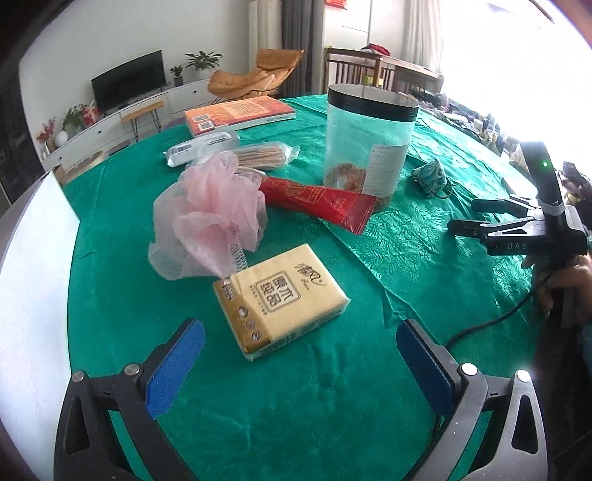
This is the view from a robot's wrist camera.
Q1. Where along the depth axis is pixel (459,276), counting from the camera, in inches?
A1. 7.1 inches

Q2. Where along the depth axis is pixel (149,288), counting from the camera, in inches?
A2. 6.5 inches

Q3. Where along the depth axis is pixel (156,214), counting from the camera, in inches?
A3. 6.0 inches

Q4. Where along the depth axis is pixel (322,159), counting from the camera, in inches?
A4. 11.9 inches

Q5. Where along the depth axis is pixel (259,156), counting from the camera, in inches?
A5. 9.9 inches

